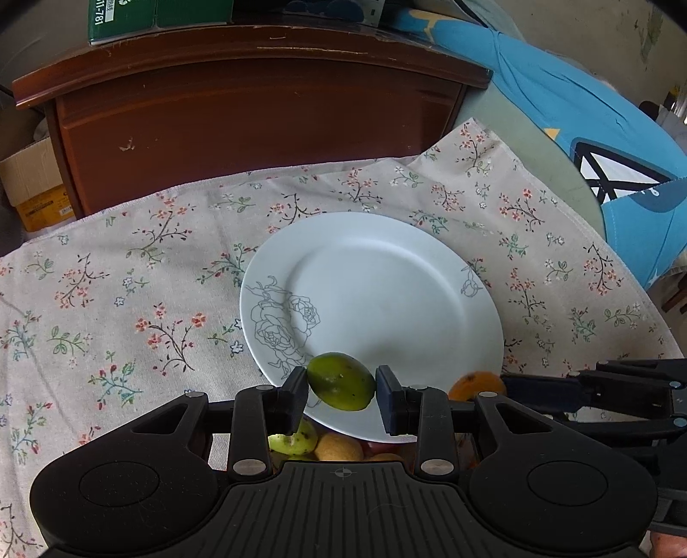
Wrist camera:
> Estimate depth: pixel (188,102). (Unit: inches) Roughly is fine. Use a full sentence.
The camera sees pixel (188,102) at a depth of 8 inches.
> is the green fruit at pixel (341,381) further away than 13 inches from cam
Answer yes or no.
no
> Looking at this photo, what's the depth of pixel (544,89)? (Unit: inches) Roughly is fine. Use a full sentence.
The camera sees pixel (544,89) at a depth of 10 inches.
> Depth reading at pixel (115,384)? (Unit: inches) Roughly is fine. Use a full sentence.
The distance from the camera to pixel (115,384) comes out to 7 inches.
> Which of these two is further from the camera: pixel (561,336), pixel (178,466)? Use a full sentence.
Between pixel (561,336) and pixel (178,466), the greater distance from the camera belongs to pixel (561,336).
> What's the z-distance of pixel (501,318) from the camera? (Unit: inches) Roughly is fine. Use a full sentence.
The z-distance from the camera to pixel (501,318) is 11 inches.
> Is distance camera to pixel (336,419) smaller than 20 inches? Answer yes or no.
yes
